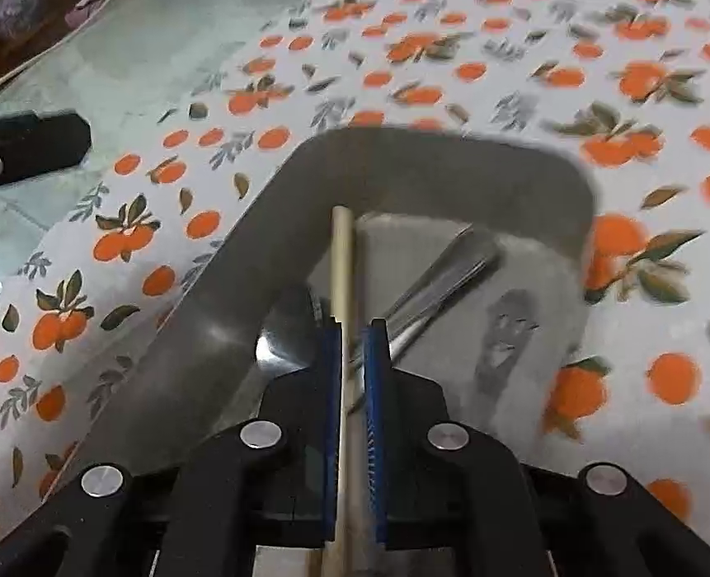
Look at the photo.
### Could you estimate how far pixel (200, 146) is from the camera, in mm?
Approx. 329 mm.

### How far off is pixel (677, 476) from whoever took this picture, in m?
Approx. 0.139 m.

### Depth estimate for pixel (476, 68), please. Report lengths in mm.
Approx. 297 mm.

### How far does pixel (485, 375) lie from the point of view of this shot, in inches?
Approx. 7.1 in.

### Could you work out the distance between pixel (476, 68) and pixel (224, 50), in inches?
Approx. 9.8 in.

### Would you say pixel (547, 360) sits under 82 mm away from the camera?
No.

